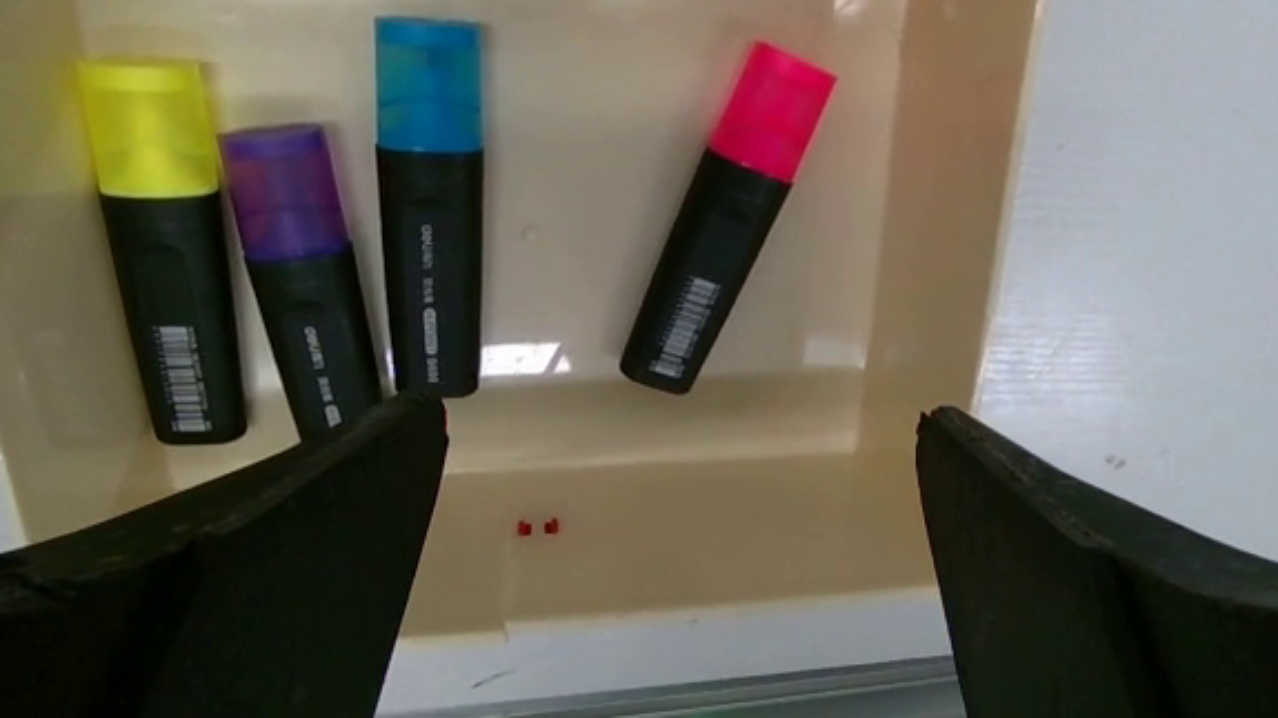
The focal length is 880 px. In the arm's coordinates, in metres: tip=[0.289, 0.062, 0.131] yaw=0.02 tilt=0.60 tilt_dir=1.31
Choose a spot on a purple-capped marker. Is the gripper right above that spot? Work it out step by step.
Purple-capped marker: at (283, 190)
Spot straight below the gripper: (617, 255)
Gap right in the image: about -0.086 m
Gap up in the image: about 0.025 m
Image right, in the arm's axes = (cos(yaw), sin(yaw)) = (cos(0.02), sin(0.02)) = (1.000, 0.020)
Image up, in the arm's axes = (-sin(yaw), cos(yaw)) = (-0.020, 1.000)
Move = gap right * image right + gap up * image up = -0.086 * (1.000, 0.020) + 0.025 * (-0.020, 1.000) = (-0.086, 0.023) m
Goal = tip + move = (0.289, 0.062) + (-0.086, 0.023) = (0.203, 0.085) m
Length of the move = sqrt((-0.086)^2 + 0.023^2) = 0.089 m
Lined up (within 0.02 m)? 0.089 >= 0.02, so no
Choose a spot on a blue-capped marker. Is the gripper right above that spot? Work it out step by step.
Blue-capped marker: at (427, 56)
Spot straight below the gripper: (617, 255)
Gap right in the image: about -0.048 m
Gap up in the image: about 0.058 m
Image right, in the arm's axes = (cos(yaw), sin(yaw)) = (cos(0.02), sin(0.02)) = (1.000, 0.020)
Image up, in the arm's axes = (-sin(yaw), cos(yaw)) = (-0.020, 1.000)
Move = gap right * image right + gap up * image up = -0.048 * (1.000, 0.020) + 0.058 * (-0.020, 1.000) = (-0.049, 0.057) m
Goal = tip + move = (0.289, 0.062) + (-0.049, 0.057) = (0.240, 0.119) m
Length of the move = sqrt((-0.049)^2 + 0.057^2) = 0.075 m
Lined up (within 0.02 m)? 0.075 >= 0.02, so no
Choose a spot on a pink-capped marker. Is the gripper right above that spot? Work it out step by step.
Pink-capped marker: at (779, 101)
Spot straight below the gripper: (617, 255)
Gap right in the image: about 0.043 m
Gap up in the image: about 0.046 m
Image right, in the arm's axes = (cos(yaw), sin(yaw)) = (cos(0.02), sin(0.02)) = (1.000, 0.020)
Image up, in the arm's axes = (-sin(yaw), cos(yaw)) = (-0.020, 1.000)
Move = gap right * image right + gap up * image up = 0.043 * (1.000, 0.020) + 0.046 * (-0.020, 1.000) = (0.042, 0.047) m
Goal = tip + move = (0.289, 0.062) + (0.042, 0.047) = (0.331, 0.109) m
Length of the move = sqrt(0.042^2 + 0.047^2) = 0.063 m
Lined up (within 0.02 m)? 0.063 >= 0.02, so no
